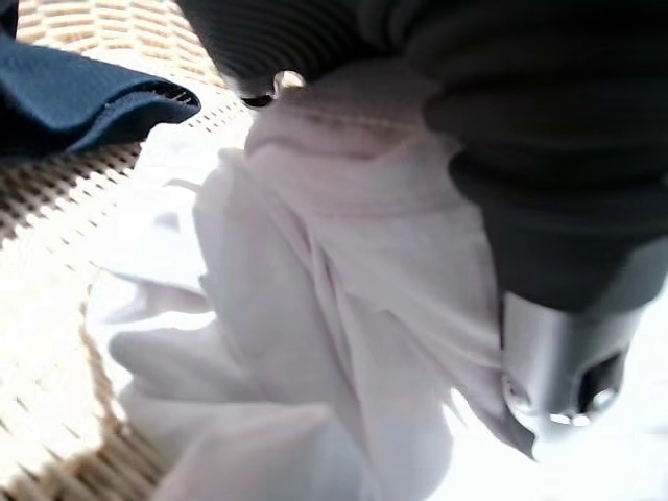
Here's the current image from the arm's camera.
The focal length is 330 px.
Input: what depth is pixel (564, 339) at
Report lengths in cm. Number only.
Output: 7.2
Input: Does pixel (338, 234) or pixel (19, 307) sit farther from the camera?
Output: pixel (19, 307)
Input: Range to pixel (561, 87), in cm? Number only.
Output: 4.6
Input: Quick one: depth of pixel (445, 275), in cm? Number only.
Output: 9.3
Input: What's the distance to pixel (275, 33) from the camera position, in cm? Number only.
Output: 7.5
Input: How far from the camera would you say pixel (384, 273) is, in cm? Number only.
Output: 10.3
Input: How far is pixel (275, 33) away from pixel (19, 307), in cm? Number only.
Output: 15.8
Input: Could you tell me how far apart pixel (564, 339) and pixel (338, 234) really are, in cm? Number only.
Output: 6.5
